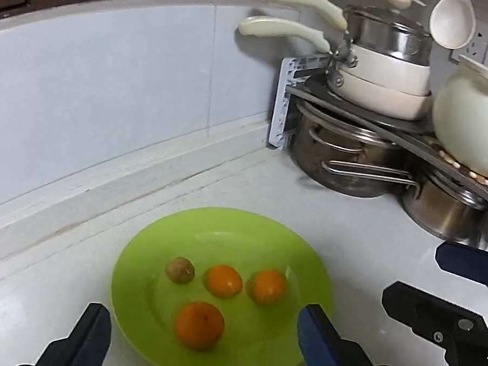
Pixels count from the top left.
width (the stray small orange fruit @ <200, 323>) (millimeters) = 42
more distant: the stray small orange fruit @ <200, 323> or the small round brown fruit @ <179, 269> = small round brown fruit
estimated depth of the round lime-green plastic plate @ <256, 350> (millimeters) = 279
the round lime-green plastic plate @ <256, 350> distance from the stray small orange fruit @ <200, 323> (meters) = 0.062
